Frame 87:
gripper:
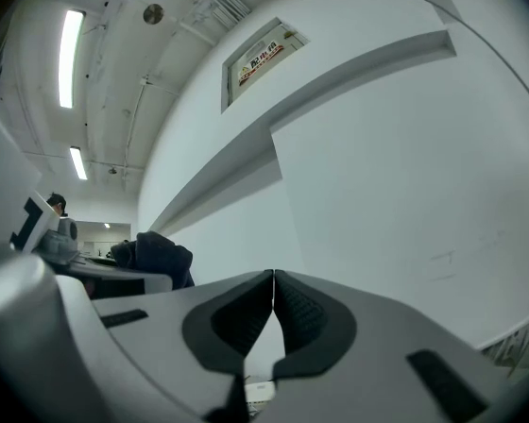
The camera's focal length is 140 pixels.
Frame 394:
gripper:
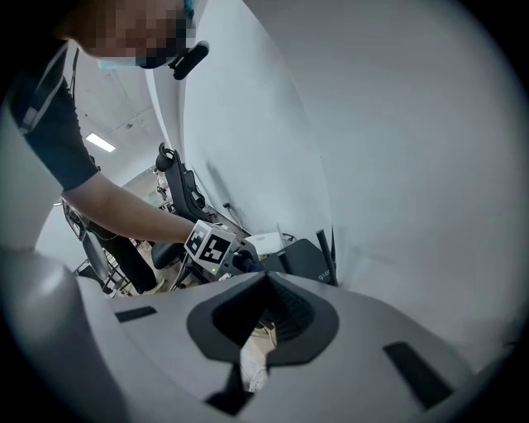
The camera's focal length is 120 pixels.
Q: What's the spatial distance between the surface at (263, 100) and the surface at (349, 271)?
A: 44.5cm.
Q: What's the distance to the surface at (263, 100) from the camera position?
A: 26.8cm.
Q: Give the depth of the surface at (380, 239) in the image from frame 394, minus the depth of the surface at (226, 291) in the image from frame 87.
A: 5.0cm.
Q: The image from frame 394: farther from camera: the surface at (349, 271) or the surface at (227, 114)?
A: The surface at (227, 114).
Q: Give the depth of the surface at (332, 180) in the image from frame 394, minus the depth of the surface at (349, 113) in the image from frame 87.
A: -13.5cm.
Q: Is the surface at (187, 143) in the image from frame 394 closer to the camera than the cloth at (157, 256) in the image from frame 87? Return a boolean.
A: False
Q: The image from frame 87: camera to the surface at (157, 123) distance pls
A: 187.7cm.
